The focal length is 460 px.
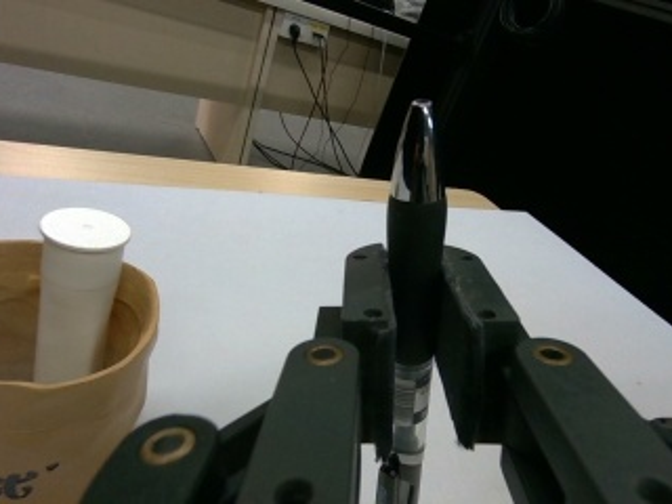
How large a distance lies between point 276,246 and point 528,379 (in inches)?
12.62

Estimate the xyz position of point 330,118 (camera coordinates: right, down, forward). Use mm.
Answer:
(-18, -568, 1942)

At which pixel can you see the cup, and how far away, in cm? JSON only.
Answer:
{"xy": [22, 421], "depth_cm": 13.6}

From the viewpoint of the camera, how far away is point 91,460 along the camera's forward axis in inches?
6.33

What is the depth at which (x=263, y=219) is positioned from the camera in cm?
40.4

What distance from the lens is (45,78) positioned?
2.20 metres

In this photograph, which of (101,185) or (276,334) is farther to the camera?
(101,185)

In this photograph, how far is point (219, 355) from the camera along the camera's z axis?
0.27m

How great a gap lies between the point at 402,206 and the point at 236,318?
0.22 m

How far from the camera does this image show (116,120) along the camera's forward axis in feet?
6.81

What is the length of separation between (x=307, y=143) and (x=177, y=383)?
6.268 feet

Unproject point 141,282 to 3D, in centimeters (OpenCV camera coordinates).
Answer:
(-7.3, 1.2, 17.8)

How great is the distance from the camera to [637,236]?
105.5 centimetres

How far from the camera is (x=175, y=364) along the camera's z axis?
0.25 metres

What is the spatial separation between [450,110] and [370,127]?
0.60 m

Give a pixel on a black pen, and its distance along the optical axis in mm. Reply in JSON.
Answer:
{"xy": [416, 242], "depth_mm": 94}

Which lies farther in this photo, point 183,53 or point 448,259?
point 183,53

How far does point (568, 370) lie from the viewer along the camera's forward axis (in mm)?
66

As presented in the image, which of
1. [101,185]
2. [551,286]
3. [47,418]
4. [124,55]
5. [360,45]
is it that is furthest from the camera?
[360,45]

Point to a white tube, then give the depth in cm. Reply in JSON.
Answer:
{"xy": [76, 288], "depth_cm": 15.9}
